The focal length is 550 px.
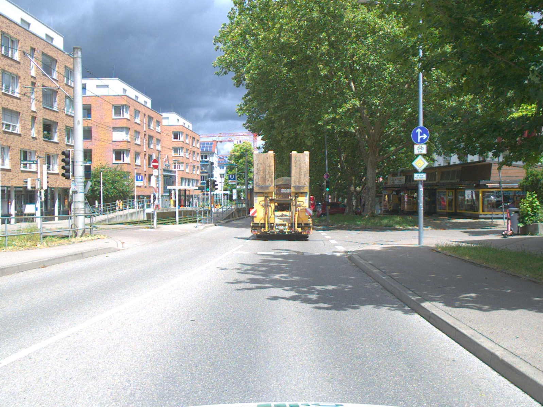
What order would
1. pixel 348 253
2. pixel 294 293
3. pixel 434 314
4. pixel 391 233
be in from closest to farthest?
pixel 434 314
pixel 294 293
pixel 348 253
pixel 391 233

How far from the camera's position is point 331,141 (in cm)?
4357

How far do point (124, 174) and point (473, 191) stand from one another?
4204 centimetres

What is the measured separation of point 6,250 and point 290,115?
21.2 metres

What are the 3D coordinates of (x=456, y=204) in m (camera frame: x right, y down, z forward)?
(14.65, 0.10, 43.30)

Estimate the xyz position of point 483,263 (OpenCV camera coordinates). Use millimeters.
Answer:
(4736, 1269, 12242)

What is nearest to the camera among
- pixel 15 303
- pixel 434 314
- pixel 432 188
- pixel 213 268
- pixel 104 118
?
pixel 434 314

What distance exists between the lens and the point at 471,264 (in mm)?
12231

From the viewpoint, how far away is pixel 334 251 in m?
18.3

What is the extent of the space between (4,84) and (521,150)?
137 ft

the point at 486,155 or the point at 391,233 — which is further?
the point at 391,233

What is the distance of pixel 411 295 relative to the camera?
847 centimetres

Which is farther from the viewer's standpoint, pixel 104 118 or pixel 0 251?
pixel 104 118

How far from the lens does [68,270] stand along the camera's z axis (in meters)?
12.1

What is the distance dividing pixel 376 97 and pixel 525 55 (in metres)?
22.5

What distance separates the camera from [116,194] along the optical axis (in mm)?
60572

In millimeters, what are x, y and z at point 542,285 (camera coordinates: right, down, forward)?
(4526, 1298, 9159)

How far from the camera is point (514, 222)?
21984 millimetres

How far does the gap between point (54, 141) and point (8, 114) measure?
8425 millimetres

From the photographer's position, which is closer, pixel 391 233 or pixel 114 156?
pixel 391 233

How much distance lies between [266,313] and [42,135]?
45.1m

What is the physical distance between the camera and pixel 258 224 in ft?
73.1

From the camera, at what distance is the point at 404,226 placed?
3464cm
